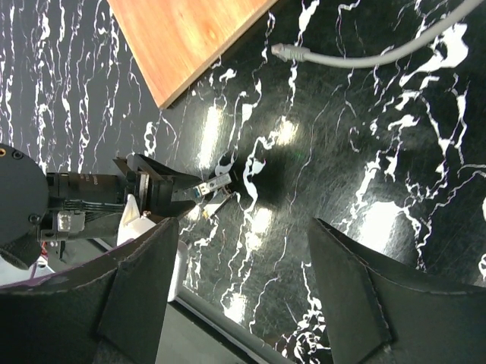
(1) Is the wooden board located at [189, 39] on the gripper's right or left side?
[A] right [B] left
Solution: [B] left
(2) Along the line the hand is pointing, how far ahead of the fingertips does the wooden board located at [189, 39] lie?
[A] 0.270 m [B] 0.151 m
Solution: [A] 0.270 m
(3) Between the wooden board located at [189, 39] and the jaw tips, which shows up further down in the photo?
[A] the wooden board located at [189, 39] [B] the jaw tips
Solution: [B] the jaw tips
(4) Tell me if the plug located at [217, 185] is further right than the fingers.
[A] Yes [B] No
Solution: [B] No
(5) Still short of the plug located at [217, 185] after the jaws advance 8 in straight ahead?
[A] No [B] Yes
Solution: [A] No
